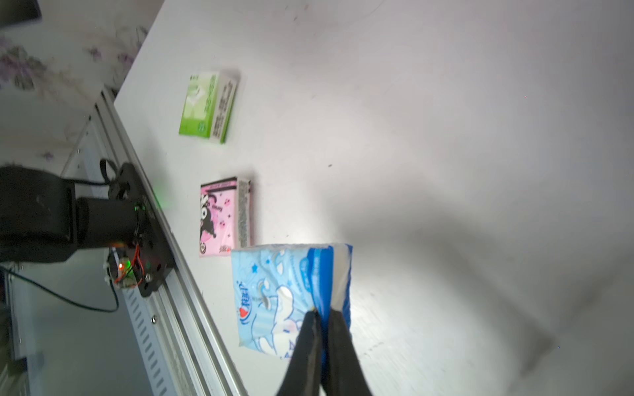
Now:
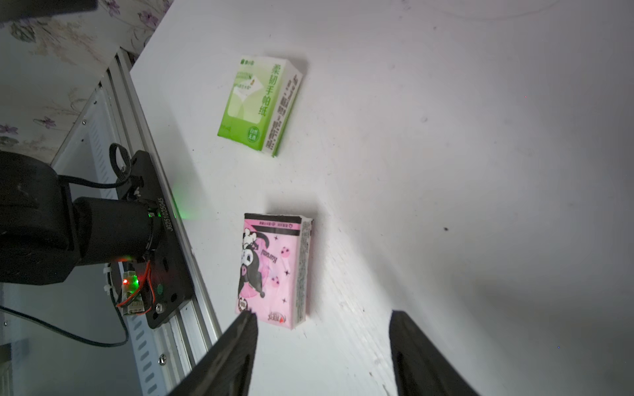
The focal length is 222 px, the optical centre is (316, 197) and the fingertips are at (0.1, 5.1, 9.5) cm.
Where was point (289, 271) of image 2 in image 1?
[230, 214]
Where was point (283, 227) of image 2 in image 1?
[224, 186]
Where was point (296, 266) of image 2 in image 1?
[235, 210]
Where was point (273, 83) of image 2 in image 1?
[212, 88]
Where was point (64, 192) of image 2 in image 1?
[70, 192]
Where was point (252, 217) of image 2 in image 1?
[205, 185]
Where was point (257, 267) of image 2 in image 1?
[210, 217]
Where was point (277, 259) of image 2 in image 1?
[222, 209]
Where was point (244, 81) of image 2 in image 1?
[193, 90]
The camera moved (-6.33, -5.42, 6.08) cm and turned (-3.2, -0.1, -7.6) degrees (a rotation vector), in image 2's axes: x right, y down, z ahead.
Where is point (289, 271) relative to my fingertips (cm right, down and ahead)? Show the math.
Match in image 1: (230, 214)
Lens distortion: small
With the camera's turn undone = (230, 214) rotated by (3.2, 0.1, 7.6) degrees = (230, 190)
Shift in y = 190 - 271 = -81 px
Pixels from centre = 190 - 197 = -7 px
Depth = (focal length * move down - pixels from centre * move ahead) / shift = (222 * (-5.42) - (-7) * 6.08) / (-81) = (-1203.24 - (-42.56)) / (-81) = -1160.68 / (-81) = 14.3 cm
Right of the camera ~ -1.8 cm
Down from the camera ~ 4.5 cm
From the fingertips = (right, down, depth) - fingertips = (-1.8, 4.5, 14.3) - (0.1, 5.1, 9.5) = (-1.9, -0.6, 4.8) cm
Is that point where the fingertips would close? no
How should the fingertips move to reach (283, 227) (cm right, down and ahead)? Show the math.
Match in image 1: (224, 186)
Lens distortion: small
With the camera's turn undone = (224, 186) rotated by (3.2, 0.1, 7.6) degrees = (227, 161)
Shift in y = 161 - 227 = -66 px
Pixels from centre = 161 - 197 = -36 px
Depth = (focal length * move down - pixels from centre * move ahead) / shift = (222 * (-5.42) - (-36) * 6.08) / (-66) = (-1203.24 - (-218.88)) / (-66) = -984.36 / (-66) = 14.9 cm
Right of the camera = (x - centre x) * depth / focal length = (283 - 316) * 14.9 / 222 = -2.2 cm
Down from the camera = (y - centre y) * depth / focal length = (227 - 197) * 14.9 / 222 = 2.0 cm
From the fingertips = (right, down, depth) - fingertips = (-2.2, 2.0, 14.9) - (0.1, 5.1, 9.5) = (-2.3, -3.1, 5.4) cm
Is that point where the fingertips would close? no
